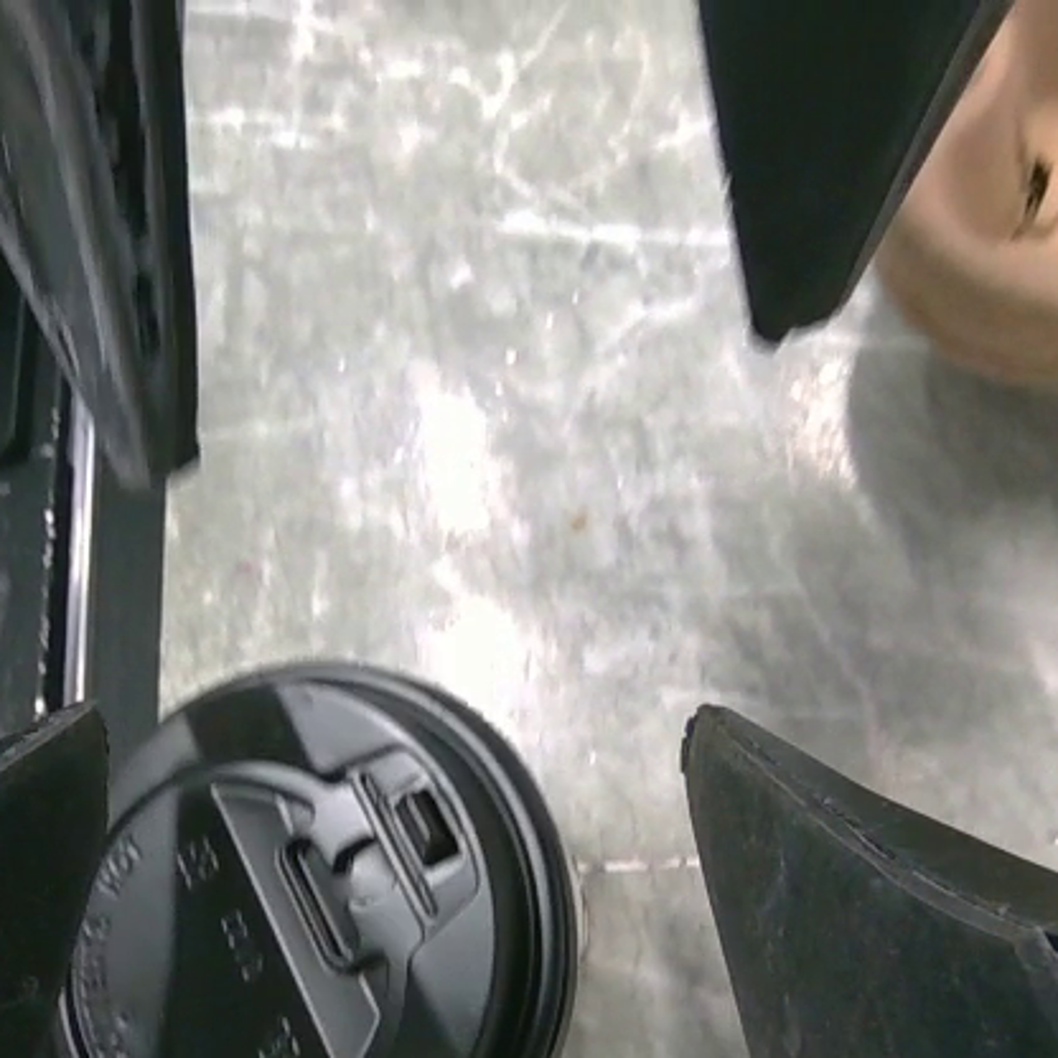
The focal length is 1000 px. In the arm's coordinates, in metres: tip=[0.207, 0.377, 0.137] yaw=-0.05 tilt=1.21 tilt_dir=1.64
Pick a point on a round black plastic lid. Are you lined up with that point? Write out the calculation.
Round black plastic lid: at (326, 954)
Where the gripper would land, going straight down: (403, 732)
Offset right in the picture ≈ -0.013 m
Offset up in the picture ≈ -0.033 m
Picture right, in the arm's axes = (cos(yaw), sin(yaw)) = (cos(-0.05), sin(-0.05)) = (0.999, -0.050)
Picture up, in the arm's axes = (-sin(yaw), cos(yaw)) = (0.050, 0.999)
Move = offset right × picture right + offset up × picture up = -0.013 × (0.999, -0.050) + (-0.033) × (0.050, 0.999) = (-0.015, -0.032) m
Goal = tip + move = (0.207, 0.377) + (-0.015, -0.032) = (0.192, 0.345) m
Length of the move = √((-0.015)² + (-0.032)²) = 0.035 m
Lined up (within 0.02 m)? 0.035 ≥ 0.02, so no
